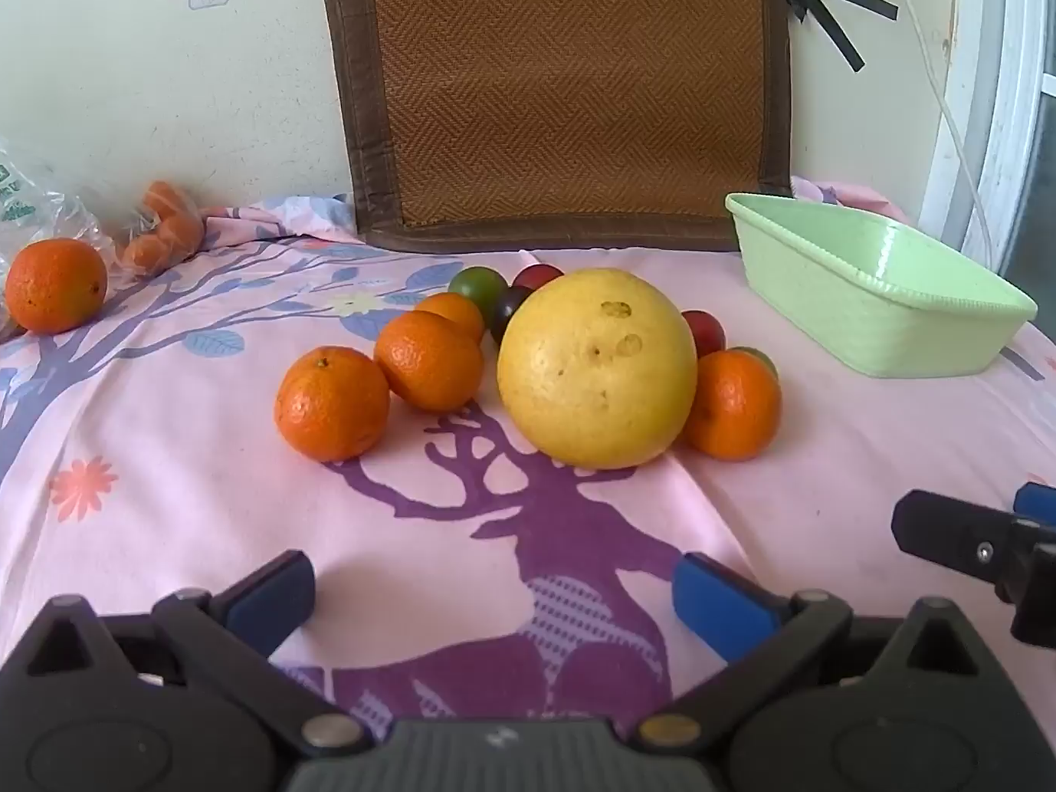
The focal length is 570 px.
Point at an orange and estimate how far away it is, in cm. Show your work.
Position in the image: (331, 406)
Opposite edges: (315, 459), (351, 348)
Apparent size = √((351 − 315)² + (459 − 348)²) = 117 px
True size ≈ 3.9 cm
Depth = focal length × true size ÷ apparent size = 570 × 3.9 ÷ 117 = 19.0 cm
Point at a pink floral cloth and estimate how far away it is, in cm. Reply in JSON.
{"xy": [113, 461], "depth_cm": 18.4}
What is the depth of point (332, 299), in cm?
30.1
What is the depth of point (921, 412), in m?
0.22
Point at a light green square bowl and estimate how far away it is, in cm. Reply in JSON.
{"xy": [889, 299], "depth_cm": 20.6}
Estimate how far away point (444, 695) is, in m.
0.12
